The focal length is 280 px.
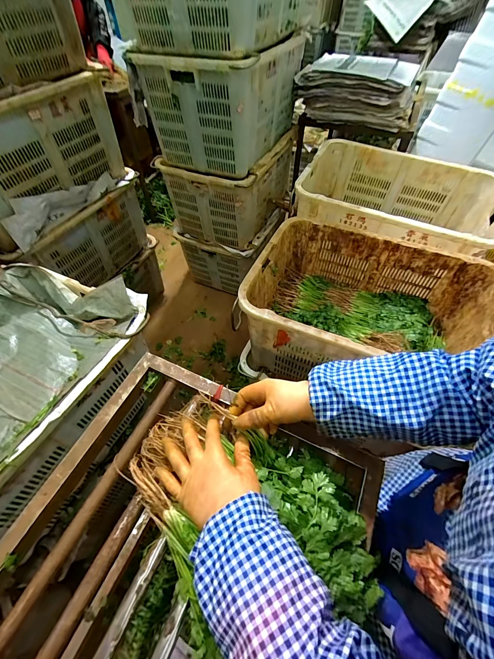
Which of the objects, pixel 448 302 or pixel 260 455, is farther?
pixel 448 302

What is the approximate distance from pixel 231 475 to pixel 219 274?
1405mm

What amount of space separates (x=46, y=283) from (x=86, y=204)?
434 millimetres

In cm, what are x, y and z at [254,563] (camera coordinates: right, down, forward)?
(0.7, 22.4, 26.8)

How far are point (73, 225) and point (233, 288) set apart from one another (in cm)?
86.0

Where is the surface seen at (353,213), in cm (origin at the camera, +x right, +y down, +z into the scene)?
(35.4, -38.4, 93.9)

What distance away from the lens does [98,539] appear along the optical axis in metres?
0.994

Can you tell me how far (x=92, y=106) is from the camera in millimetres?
972

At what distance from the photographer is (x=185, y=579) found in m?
0.345

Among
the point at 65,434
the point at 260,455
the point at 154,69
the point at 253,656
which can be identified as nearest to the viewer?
the point at 253,656

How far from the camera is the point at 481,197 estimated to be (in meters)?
1.114

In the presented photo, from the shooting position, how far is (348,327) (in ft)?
2.917

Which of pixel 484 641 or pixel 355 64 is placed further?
pixel 355 64

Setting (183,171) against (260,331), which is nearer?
(260,331)

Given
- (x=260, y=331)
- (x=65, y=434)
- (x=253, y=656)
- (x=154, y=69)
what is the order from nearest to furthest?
(x=253, y=656) → (x=65, y=434) → (x=260, y=331) → (x=154, y=69)

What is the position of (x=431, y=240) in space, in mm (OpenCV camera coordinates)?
(578, -279, 883)

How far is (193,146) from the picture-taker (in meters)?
1.104

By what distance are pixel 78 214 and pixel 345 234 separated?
3.206ft

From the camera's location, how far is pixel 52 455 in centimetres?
65.2

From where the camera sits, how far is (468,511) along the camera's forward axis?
238 mm

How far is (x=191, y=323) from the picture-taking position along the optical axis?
1634mm

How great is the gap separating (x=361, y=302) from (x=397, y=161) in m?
0.638

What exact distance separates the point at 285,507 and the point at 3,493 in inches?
23.01
